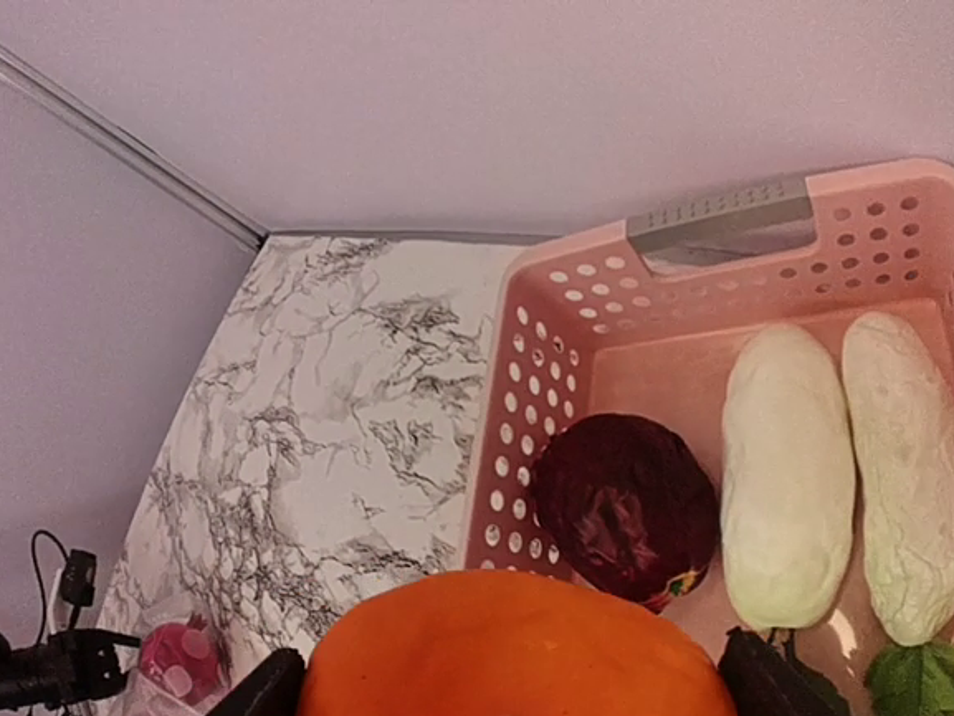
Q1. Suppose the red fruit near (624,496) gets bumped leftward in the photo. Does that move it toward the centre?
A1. yes

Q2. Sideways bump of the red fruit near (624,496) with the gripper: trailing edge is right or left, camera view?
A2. left

